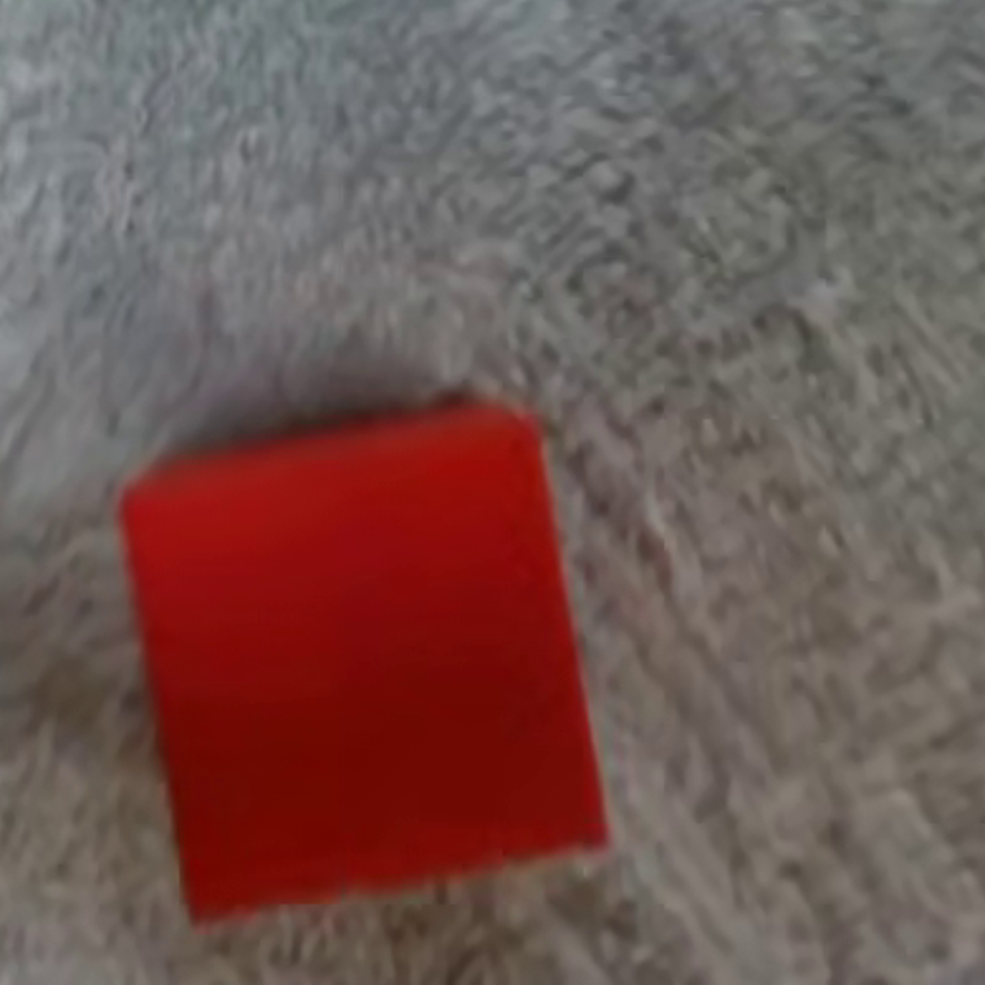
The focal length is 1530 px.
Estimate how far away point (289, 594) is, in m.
0.14
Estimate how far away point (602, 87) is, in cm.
18.2
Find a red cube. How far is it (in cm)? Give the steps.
Location: (354, 617)
Endpoints: (155, 694), (568, 622)
Span in the image = √((568 - 155)² + (694 - 622)²) = 419 px
Physical span ≈ 3.9 cm
Distance = focal length × physical span / span in the image = 1530 × 3.9 / 419 = 14.2 cm
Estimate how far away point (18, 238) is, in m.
0.18
